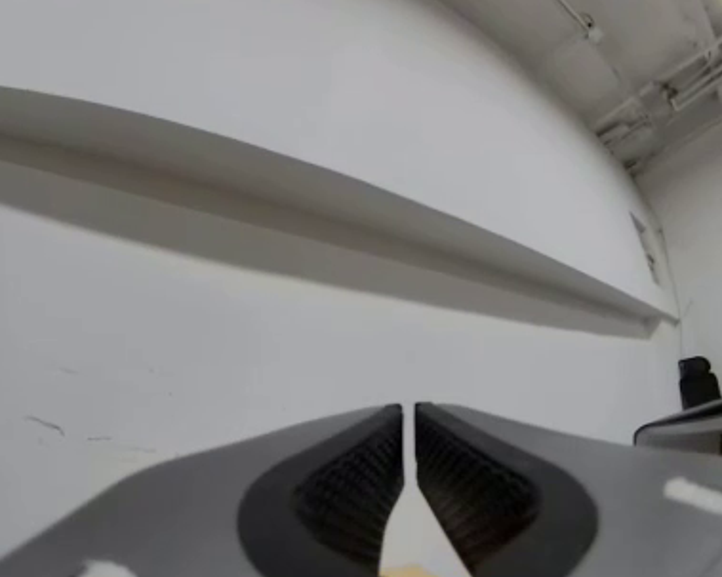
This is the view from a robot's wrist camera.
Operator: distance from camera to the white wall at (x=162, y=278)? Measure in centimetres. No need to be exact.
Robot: ~48cm
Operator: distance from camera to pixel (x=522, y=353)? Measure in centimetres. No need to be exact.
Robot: ~81cm
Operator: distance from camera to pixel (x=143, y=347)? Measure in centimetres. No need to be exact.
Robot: ~44cm
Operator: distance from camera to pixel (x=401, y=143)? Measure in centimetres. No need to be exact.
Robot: ~59cm
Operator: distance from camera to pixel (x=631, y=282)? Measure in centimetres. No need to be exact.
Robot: ~106cm
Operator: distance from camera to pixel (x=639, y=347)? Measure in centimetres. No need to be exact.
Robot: ~130cm
